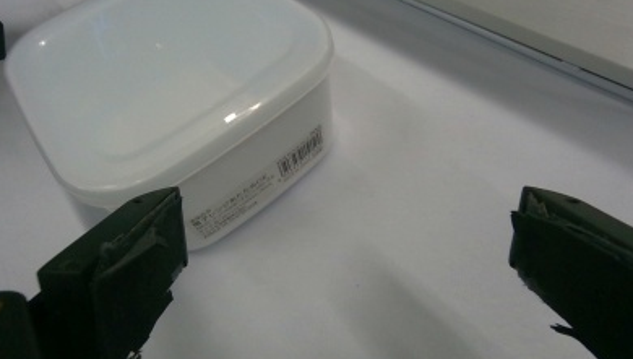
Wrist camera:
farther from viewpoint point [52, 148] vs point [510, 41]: point [510, 41]
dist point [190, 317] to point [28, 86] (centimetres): 11.8
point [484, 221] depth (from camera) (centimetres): 15.4
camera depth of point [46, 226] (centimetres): 18.3
